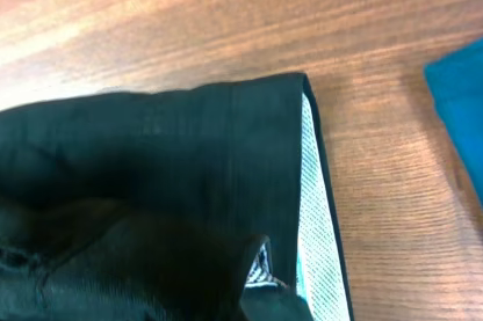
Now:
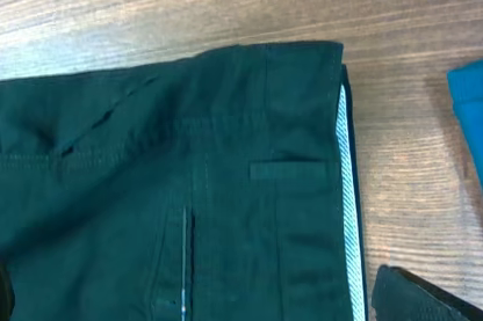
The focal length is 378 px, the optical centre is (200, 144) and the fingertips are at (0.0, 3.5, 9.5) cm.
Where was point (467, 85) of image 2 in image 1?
[447, 80]
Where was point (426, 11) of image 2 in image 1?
out of view
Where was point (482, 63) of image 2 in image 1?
[461, 53]
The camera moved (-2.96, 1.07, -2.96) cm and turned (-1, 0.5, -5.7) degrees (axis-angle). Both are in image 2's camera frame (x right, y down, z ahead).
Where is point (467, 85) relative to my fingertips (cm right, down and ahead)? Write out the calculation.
In image 1: (447, 80)
Lens distortion: small
With the camera's turn undone = (447, 80) rotated by (1, -0.5, 5.7) degrees = (448, 98)
Shift in x = 448 - 467 = -19 px
Pixels from centre = 448 - 200 = 248 px
Depth = (focal length * move right - pixels from centre * move ahead) / shift = (378 * (-2.96) - 248 * (-2.96)) / (-19) = (-1118.88 - (-734.08)) / (-19) = -384.8 / (-19) = 20.3 cm
Right of the camera: about 14.5 cm
Down from the camera: about -3.3 cm
Offset = (right, down, depth) - fingertips = (14.5, -3.3, 20.3) - (0.0, 3.5, 9.5) = (14.5, -6.8, 10.8) cm
Would the fingertips close on that exact spot? no
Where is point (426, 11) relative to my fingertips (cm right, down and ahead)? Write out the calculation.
In image 1: out of view, so can't triangulate
Depth: about 21.9 cm
Right of the camera: about 13.2 cm
Down from the camera: about -7.9 cm
Offset = (right, down, depth) - fingertips = (13.2, -7.9, 21.9) - (0.0, 3.5, 9.5) = (13.2, -11.4, 12.4) cm
Would the fingertips close on that exact spot? no
